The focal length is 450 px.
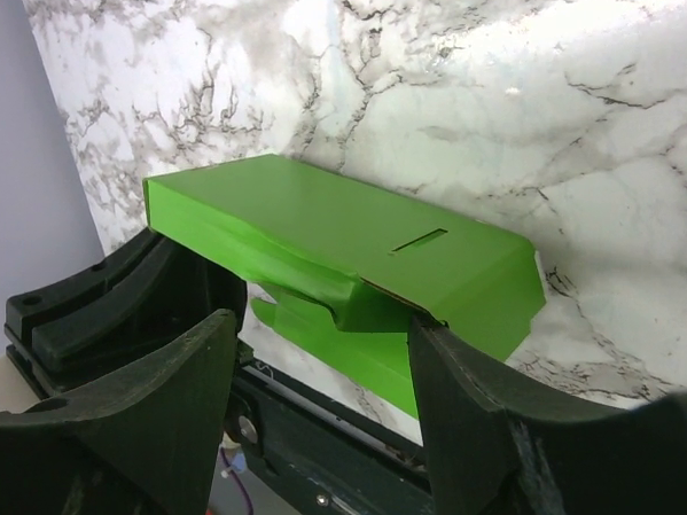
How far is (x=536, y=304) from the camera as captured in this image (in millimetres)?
178

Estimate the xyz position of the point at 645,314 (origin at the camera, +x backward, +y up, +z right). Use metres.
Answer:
(-0.158, -0.020, 0.106)

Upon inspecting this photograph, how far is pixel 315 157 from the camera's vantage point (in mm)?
253

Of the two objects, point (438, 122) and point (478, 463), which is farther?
point (438, 122)

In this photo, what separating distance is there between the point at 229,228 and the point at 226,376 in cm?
6.4

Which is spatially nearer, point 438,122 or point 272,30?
point 438,122

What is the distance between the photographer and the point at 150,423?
0.263 feet

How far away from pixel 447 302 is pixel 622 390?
0.300 ft

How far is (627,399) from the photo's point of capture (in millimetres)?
172

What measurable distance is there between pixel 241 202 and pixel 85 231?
55.6 cm

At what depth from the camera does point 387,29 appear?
0.19 metres

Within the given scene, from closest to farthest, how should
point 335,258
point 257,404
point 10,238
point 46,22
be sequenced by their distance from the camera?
point 335,258 → point 257,404 → point 46,22 → point 10,238

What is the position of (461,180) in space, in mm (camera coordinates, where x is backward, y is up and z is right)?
(-192, 33, 50)

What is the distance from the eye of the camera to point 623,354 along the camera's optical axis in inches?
6.60

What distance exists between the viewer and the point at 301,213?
0.18 m

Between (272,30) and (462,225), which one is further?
(272,30)

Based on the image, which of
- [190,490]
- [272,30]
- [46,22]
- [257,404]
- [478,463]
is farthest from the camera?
[46,22]

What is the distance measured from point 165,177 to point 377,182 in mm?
101

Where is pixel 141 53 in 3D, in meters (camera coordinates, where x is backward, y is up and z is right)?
(-0.359, 0.165, -0.163)

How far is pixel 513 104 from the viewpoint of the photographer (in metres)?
0.17

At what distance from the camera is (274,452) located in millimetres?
421

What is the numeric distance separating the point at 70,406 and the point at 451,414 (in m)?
0.07

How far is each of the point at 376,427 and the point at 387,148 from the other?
188 millimetres
